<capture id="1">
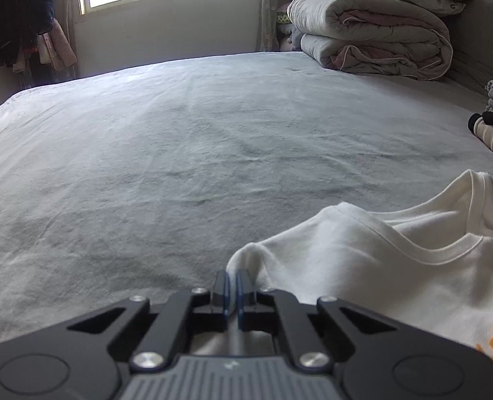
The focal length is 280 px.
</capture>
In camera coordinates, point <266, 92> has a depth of 53.4 centimeters.
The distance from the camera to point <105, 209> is 23.0 centimeters.
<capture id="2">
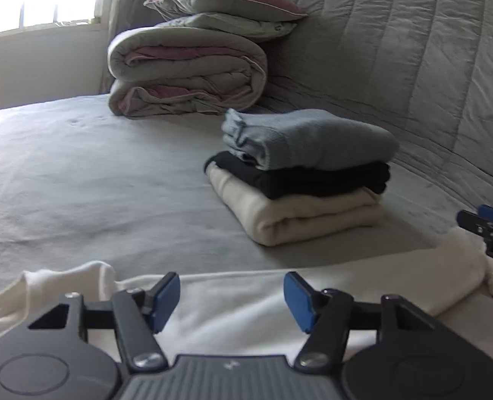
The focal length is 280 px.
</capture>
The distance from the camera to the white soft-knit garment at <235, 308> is 21.1 centimeters.
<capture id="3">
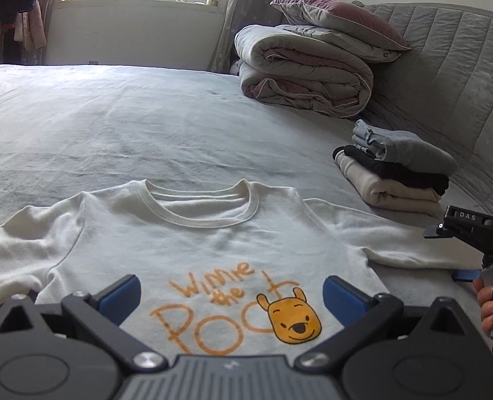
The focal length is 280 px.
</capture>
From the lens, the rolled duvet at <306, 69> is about 92.6 centimeters away.
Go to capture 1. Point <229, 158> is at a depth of 29.8 centimeters.
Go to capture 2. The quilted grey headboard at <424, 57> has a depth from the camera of 52.6 centimeters.
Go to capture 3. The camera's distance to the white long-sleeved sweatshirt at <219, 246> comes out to 28.5 centimeters.
